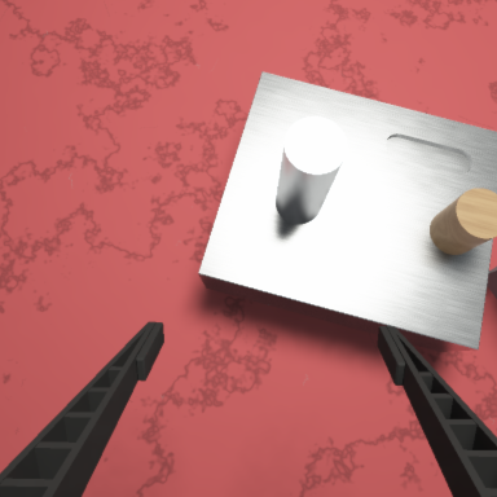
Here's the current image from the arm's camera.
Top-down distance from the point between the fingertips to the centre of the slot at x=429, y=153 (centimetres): 14.7
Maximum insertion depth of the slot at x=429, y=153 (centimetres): 0.4
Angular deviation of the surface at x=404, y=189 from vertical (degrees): 90
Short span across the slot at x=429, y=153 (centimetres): 1.5
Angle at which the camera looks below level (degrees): 75
